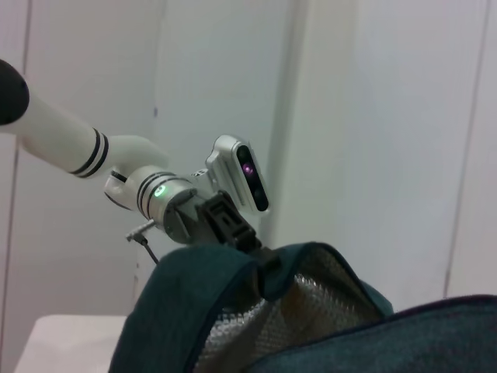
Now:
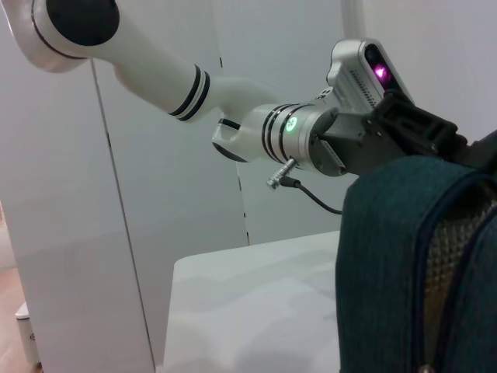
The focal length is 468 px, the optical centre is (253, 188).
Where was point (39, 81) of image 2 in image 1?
out of view
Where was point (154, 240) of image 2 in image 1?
[34, 272]
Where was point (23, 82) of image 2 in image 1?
out of view
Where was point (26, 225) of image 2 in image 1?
out of view
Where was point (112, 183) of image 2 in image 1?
[5, 204]
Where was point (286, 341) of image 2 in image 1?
out of view
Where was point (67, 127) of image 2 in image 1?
out of view
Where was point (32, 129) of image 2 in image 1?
out of view
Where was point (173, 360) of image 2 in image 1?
out of view
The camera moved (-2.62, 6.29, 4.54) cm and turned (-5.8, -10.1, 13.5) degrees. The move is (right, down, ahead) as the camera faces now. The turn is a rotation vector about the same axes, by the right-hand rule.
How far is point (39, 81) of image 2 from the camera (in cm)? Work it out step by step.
Match in image 1: out of view, so can't triangulate
Estimated depth ≈ 153.7 cm
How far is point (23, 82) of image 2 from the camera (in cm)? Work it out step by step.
Match in image 1: out of view, so can't triangulate
Estimated depth ≈ 153.8 cm
